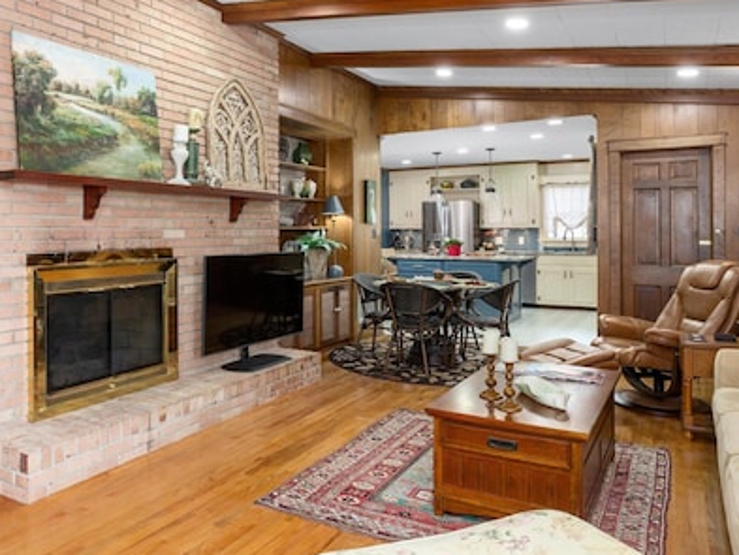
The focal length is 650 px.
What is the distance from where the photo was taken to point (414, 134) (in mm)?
8035

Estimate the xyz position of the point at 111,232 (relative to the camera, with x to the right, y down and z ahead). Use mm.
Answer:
(-1531, -267, 3731)

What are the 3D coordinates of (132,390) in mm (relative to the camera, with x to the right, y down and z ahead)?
(-1422, 674, 3831)

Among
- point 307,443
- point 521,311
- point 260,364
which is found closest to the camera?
point 307,443

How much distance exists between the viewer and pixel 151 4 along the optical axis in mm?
3917

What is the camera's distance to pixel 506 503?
2783mm

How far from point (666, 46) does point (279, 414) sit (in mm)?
3934

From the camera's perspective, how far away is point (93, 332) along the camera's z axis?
356 cm

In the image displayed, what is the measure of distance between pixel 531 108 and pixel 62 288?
5215 millimetres

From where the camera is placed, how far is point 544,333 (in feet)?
26.4

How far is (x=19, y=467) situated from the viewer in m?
2.86

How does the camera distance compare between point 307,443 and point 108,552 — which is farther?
point 307,443

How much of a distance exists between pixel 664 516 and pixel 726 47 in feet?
11.7

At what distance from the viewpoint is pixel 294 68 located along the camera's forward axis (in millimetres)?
5739

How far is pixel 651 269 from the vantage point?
6.71m

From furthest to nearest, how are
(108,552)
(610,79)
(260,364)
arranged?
(610,79) → (260,364) → (108,552)

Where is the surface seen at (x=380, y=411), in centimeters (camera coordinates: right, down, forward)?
(6, 89, 447)

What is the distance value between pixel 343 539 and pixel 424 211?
9206 millimetres

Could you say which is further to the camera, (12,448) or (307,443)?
(307,443)

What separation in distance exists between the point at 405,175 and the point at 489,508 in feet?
31.4

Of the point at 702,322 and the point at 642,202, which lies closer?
the point at 702,322

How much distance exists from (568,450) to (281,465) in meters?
1.48

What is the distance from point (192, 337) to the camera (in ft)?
14.3
